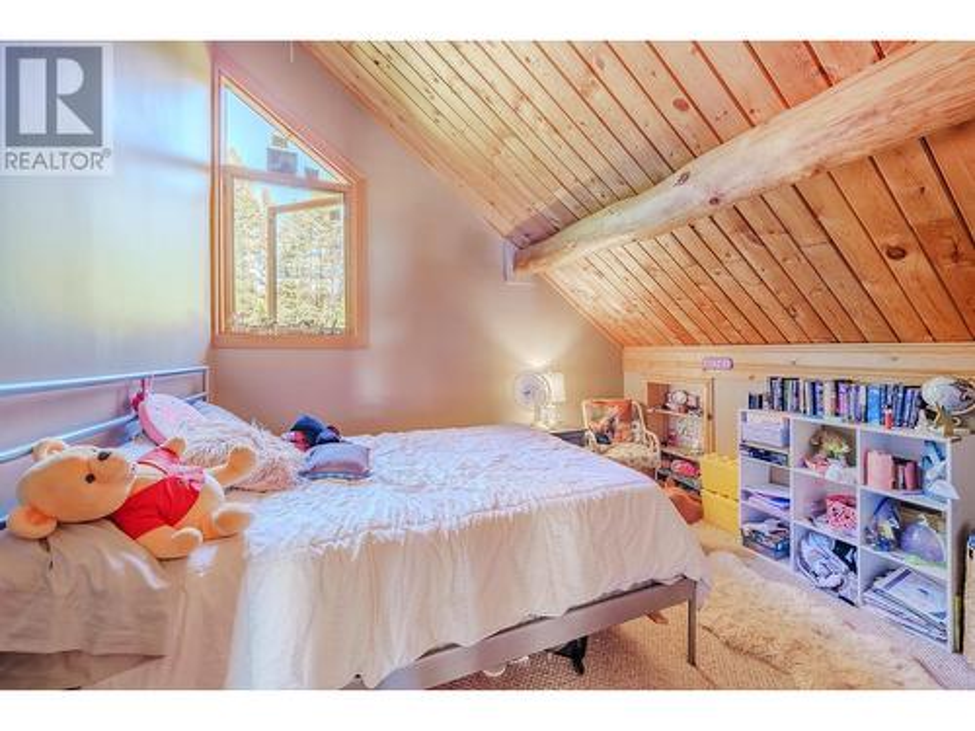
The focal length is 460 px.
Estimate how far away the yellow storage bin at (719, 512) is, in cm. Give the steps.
Edges: (702, 490), (737, 533)
Real size ≈ 40.5 cm
Size in the image = √((737 - 702)² + (533 - 490)²) = 55 px
Depth = focal length · real size / size in the image = 460 · 40.5 / 55 = 338.7 cm
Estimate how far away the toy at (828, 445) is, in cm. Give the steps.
Edges: (810, 446), (853, 446)
Real size ≈ 25.2 cm
Size in the image = 853 - 810 = 43 px
Depth = focal length · real size / size in the image = 460 · 25.2 / 43 = 269.6 cm
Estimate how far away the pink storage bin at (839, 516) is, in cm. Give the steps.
Edges: (842, 493), (842, 532)
Real size ≈ 21.6 cm
Size in the image = 532 - 493 = 39 px
Depth = focal length · real size / size in the image = 460 · 21.6 / 39 = 254.8 cm
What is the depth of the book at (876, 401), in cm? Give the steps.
Edges: (875, 383), (875, 425)
Real size ≈ 21.8 cm
Size in the image = 425 - 383 = 42 px
Depth = focal length · real size / size in the image = 460 · 21.8 / 42 = 238.8 cm
